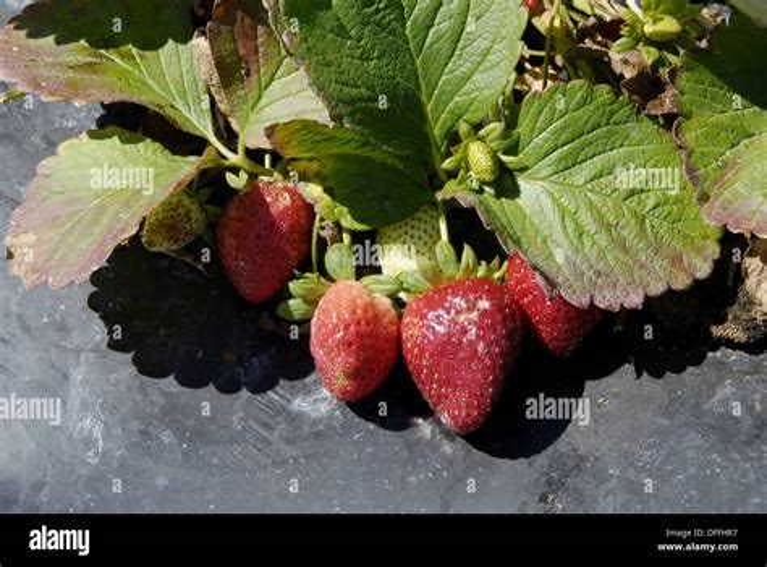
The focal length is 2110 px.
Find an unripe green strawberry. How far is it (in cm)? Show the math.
Position in the image: (410, 242)
Opposite edges: (381, 269), (439, 216)
Size in the image = sqrt((439 - 381)**2 + (269 - 216)**2) = 79 px
Actual size ~ 2.3 cm
Depth = focal length * actual size / size in the image = 2110 * 2.3 / 79 = 61.4 cm
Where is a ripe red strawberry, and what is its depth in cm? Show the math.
Position in the image: (461, 349)
Opposite edges: (455, 430), (468, 279)
Size in the image = sqrt((468 - 455)**2 + (430 - 279)**2) = 152 px
Actual size ~ 4.4 cm
Depth = focal length * actual size / size in the image = 2110 * 4.4 / 152 = 61.1 cm
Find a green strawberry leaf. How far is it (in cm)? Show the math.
Position in the image: (599, 201)
Opposite edges: (521, 107), (680, 285)
Size in the image = sqrt((680 - 521)**2 + (285 - 107)**2) = 239 px
Actual size ~ 6.9 cm
Depth = focal length * actual size / size in the image = 2110 * 6.9 / 239 = 60.9 cm
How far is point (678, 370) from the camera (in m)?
0.635
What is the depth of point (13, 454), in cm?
63.5
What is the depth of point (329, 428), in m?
0.635
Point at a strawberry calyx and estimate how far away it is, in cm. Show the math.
Position in the image: (321, 285)
Opposite edges: (277, 306), (397, 279)
Size in the image = sqrt((397 - 277)**2 + (306 - 279)**2) = 123 px
Actual size ~ 3.6 cm
Depth = focal length * actual size / size in the image = 2110 * 3.6 / 123 = 61.8 cm
